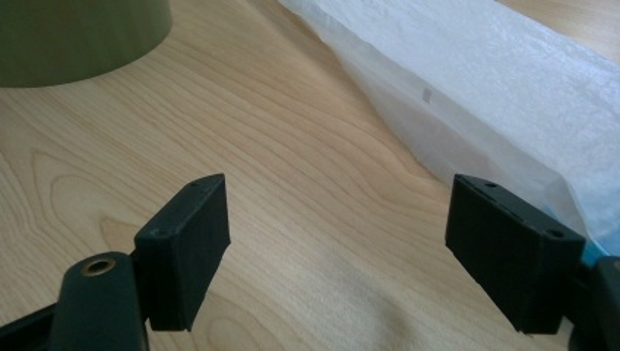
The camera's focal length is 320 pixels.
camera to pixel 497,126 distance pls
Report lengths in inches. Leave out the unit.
8.0
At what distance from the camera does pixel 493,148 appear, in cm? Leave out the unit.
19.1
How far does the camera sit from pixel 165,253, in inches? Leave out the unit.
2.6
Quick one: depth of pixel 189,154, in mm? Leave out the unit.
181
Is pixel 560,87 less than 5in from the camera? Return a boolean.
False
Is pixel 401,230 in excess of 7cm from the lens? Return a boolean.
True
